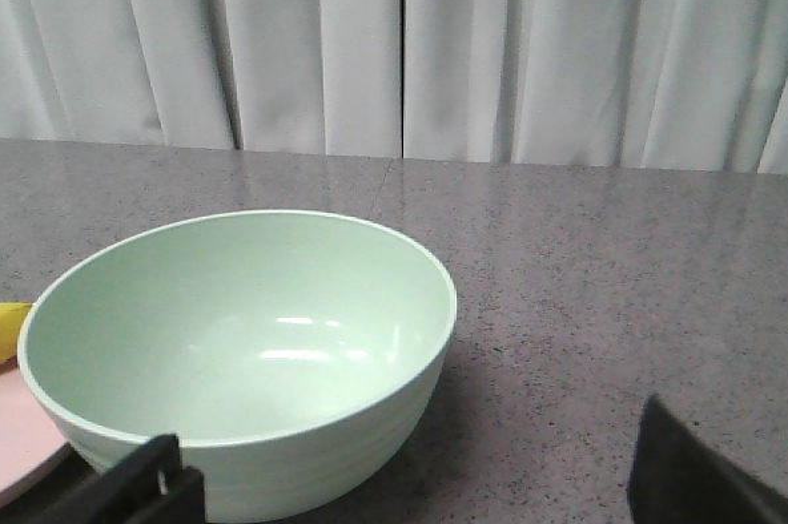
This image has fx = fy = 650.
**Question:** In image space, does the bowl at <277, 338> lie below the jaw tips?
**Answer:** no

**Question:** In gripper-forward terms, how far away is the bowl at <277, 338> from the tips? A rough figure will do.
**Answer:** 276 mm

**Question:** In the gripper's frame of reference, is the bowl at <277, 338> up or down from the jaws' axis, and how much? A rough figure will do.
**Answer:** down by 97 mm

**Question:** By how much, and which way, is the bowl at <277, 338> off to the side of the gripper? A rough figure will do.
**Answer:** left by 81 mm

